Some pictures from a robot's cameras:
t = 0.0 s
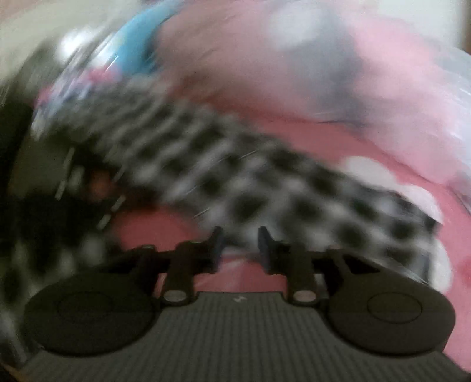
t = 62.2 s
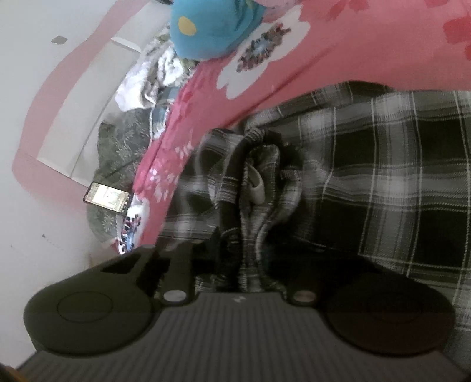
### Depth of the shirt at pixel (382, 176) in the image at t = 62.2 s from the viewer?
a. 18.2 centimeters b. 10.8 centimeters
b.

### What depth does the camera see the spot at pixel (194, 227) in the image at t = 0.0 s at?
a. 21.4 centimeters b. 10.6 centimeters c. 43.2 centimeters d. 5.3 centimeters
a.

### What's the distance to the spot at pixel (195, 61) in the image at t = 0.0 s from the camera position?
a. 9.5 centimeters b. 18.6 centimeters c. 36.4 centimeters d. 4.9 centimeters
c.

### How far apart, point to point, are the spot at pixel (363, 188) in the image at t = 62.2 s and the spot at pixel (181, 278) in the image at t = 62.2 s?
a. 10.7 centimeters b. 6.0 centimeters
a.

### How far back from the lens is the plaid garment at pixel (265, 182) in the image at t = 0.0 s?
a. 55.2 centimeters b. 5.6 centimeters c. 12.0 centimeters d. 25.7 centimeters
d.

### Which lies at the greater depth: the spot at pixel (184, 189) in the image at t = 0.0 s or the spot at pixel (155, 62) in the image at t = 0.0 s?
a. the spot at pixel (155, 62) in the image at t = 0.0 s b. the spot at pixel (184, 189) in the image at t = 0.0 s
a.

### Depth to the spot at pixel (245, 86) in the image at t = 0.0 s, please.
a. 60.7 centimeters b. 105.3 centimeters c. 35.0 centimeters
c.

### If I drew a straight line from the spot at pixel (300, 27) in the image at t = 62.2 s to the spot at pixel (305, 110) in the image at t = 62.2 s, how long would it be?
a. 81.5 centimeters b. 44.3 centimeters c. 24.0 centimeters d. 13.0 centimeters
c.

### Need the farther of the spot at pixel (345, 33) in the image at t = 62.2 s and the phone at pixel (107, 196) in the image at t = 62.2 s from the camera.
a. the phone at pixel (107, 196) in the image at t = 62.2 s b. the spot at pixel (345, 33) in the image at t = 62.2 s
a.

